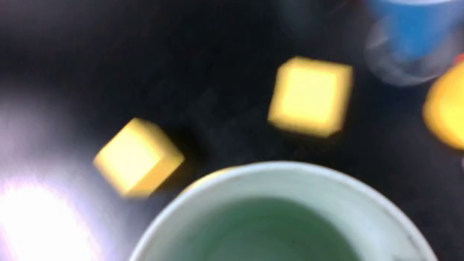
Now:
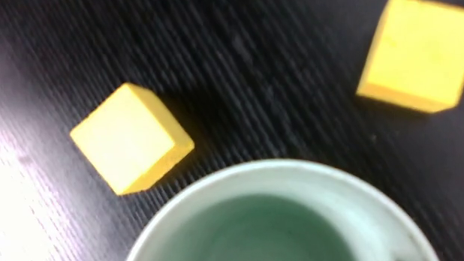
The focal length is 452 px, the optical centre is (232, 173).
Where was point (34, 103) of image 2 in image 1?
[76, 139]
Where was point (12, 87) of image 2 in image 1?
[62, 129]
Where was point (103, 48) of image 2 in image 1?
[123, 101]
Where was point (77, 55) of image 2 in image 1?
[105, 106]
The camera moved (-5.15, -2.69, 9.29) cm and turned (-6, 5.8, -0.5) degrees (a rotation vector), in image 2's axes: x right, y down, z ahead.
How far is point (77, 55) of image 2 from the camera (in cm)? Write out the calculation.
Same point in image 1: (105, 106)
Lens distortion: small
With the camera's turn undone = (105, 106) rotated by (6, -5.8, 0.5) degrees = (51, 52)
Parallax in x = 51 - 77 = -26 px
Pixels from centre = 51 - 232 = -181 px
Depth = (focal length × move right - pixels from centre × move ahead) / parallax = (452 × (-5.15) - (-181) × 9.29) / (-26) = (-2327.8 - (-1681.49)) / (-26) = -646.31 / (-26) = 24.9 cm
